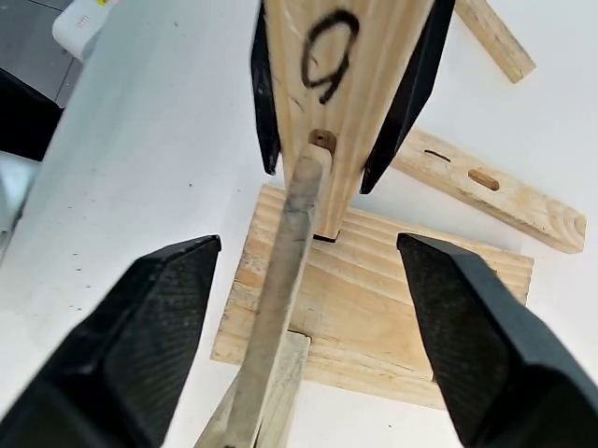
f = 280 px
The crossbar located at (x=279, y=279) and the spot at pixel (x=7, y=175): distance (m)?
They're about 0.283 metres apart.
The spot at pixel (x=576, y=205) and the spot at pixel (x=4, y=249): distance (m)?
They're about 0.497 metres apart.
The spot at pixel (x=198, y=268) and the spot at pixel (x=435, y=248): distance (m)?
They're about 0.066 metres apart.
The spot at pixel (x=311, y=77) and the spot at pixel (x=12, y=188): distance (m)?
They're about 0.280 metres apart.
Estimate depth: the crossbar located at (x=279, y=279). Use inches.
That's 2.9 inches.
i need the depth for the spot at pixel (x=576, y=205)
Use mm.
265 millimetres.
